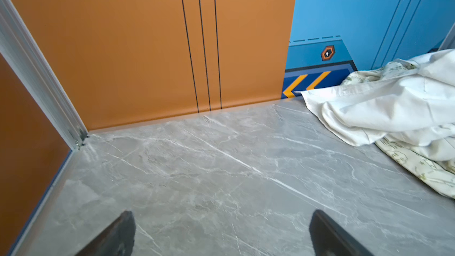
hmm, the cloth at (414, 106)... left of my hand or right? Right.
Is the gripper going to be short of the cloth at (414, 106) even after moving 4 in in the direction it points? Yes.
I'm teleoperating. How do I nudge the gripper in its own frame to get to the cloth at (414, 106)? 13.1 in right, 1.4 in down and 8.8 in forward.
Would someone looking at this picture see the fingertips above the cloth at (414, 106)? No.
